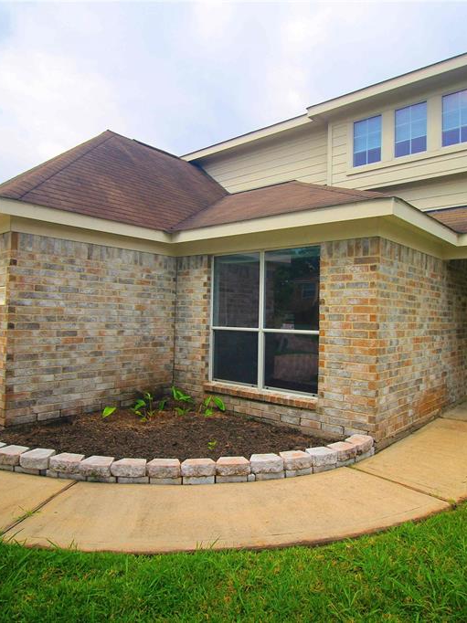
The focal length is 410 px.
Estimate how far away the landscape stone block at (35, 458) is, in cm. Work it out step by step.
Endpoints: (20, 457), (49, 460)
Actual size ≈ 29.4 cm
Size in the image = √((49 - 20)² + (460 - 457)²) = 29 px
Distance = focal length · actual size / size in the image = 410 · 29.4 / 29 = 415.7 cm
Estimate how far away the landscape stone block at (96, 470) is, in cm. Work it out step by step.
Endpoints: (78, 468), (110, 468)
Actual size ≈ 29.8 cm
Size in the image = 110 - 78 = 32 px
Distance = focal length · actual size / size in the image = 410 · 29.8 / 32 = 381.8 cm
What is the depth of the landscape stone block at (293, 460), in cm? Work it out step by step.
Endpoints: (282, 460), (312, 460)
Actual size ≈ 29.4 cm
Size in the image = 312 - 282 = 30 px
Distance = focal length · actual size / size in the image = 410 · 29.4 / 30 = 401.8 cm
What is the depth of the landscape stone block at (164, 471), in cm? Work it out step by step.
Endpoints: (147, 471), (180, 471)
Actual size ≈ 31.9 cm
Size in the image = 180 - 147 = 33 px
Distance = focal length · actual size / size in the image = 410 · 31.9 / 33 = 396.3 cm
